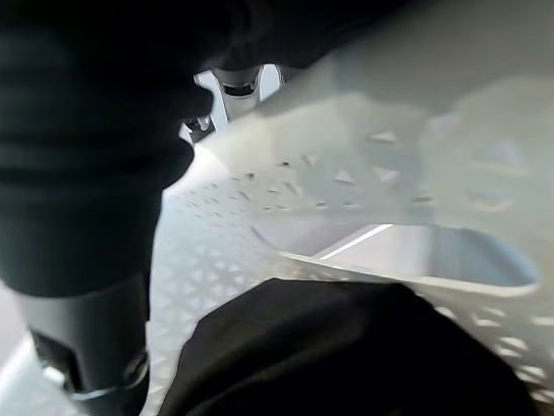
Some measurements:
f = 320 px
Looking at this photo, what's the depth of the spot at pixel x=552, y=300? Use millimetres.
Roughly 89 millimetres.
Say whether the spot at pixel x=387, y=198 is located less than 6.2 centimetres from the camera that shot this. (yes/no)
No.
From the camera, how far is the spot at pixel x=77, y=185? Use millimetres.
Roughly 61 millimetres.
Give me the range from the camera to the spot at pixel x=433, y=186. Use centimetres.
Roughly 9.9 centimetres.
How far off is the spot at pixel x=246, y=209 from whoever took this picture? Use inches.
Roughly 6.8 inches.
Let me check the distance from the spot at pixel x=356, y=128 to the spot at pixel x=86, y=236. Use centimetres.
Roughly 8.2 centimetres.
